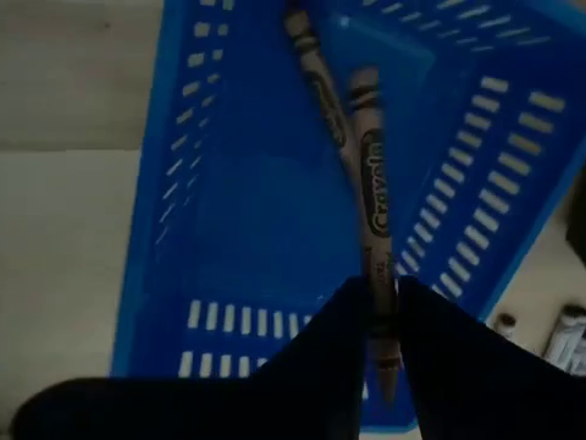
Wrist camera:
Q1. What's the distance to the blue tray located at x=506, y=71 from the camera position? (in metres)
A1. 0.136 m

Q2. With respect to the gripper, is the blue tray located on the left or on the right?
A2. Right

Q3. how about the blue tray, up or down from the tool axis in the gripper cam?
A3. Up

